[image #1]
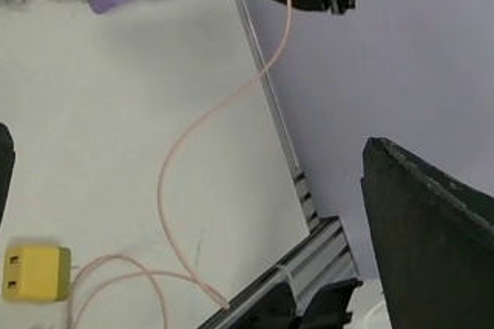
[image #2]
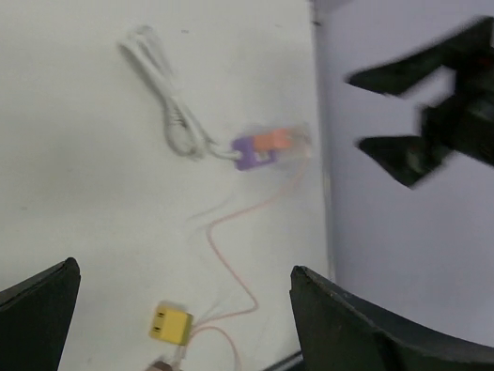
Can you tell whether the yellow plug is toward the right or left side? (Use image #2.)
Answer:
Left.
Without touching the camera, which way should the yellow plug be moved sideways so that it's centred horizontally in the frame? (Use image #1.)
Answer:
Right.
